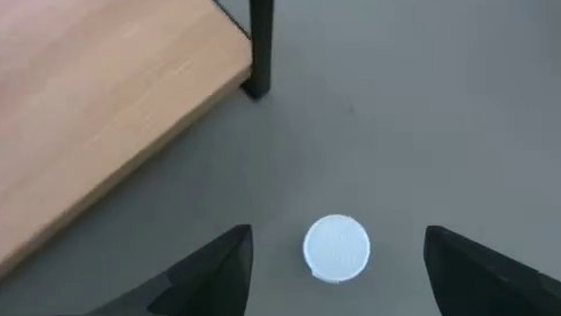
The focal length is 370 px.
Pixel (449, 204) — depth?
217 mm
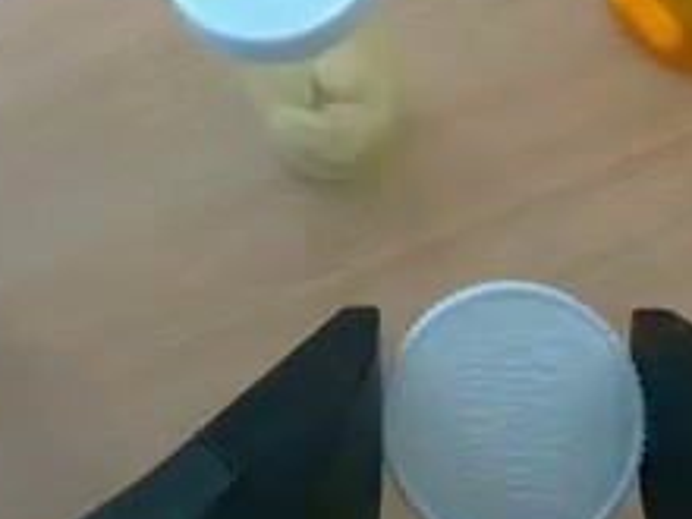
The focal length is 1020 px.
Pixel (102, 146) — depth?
188 mm
